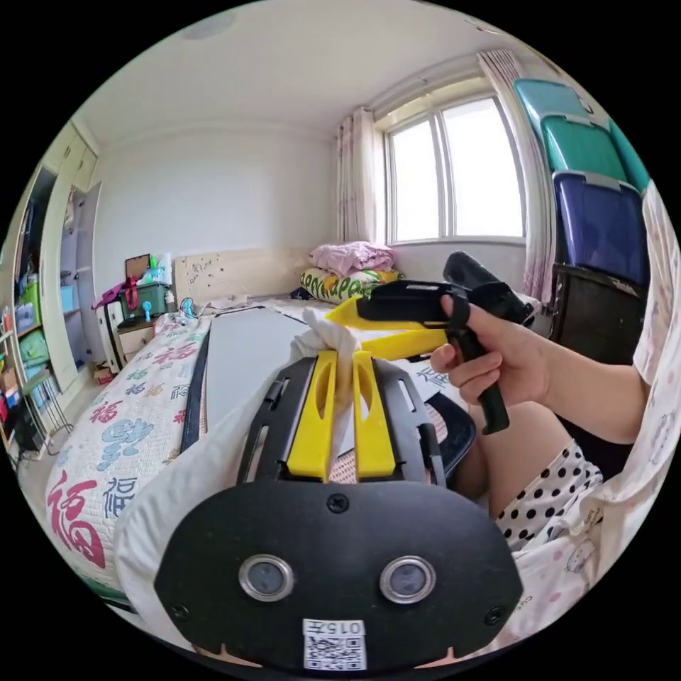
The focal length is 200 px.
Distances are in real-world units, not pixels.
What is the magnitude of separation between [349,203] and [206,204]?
229.1cm

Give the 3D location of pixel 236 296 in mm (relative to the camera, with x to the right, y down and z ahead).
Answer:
(-1558, -745, 2631)

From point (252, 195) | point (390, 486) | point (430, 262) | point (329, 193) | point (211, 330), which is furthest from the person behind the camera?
point (329, 193)

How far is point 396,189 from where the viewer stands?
2.460 m

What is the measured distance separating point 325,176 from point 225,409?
162.97 inches

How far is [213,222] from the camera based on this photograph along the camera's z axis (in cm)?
235.1

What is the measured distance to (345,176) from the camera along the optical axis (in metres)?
2.550

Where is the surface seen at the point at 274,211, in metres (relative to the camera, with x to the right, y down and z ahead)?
(-1.147, -2.254, 2.769)

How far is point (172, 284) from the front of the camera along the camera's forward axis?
88.05 inches

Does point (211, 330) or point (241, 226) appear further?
point (241, 226)

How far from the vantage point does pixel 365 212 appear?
2.476 metres

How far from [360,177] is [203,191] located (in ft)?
8.004

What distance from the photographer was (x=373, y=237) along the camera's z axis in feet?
8.474

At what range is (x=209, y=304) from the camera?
2200 mm

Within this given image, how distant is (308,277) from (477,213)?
2.374 metres

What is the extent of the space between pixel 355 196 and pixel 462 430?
3.243 metres

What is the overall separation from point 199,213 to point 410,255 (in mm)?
3188

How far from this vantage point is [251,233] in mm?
2721

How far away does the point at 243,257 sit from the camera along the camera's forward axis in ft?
9.064

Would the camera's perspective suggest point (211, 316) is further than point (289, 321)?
Yes

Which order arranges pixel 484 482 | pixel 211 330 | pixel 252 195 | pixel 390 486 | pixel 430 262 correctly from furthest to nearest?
pixel 252 195 > pixel 430 262 > pixel 211 330 > pixel 484 482 > pixel 390 486

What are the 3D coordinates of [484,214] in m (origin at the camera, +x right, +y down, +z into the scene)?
(1.548, -1.443, 1.553)

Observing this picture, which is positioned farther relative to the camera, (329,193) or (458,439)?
(329,193)
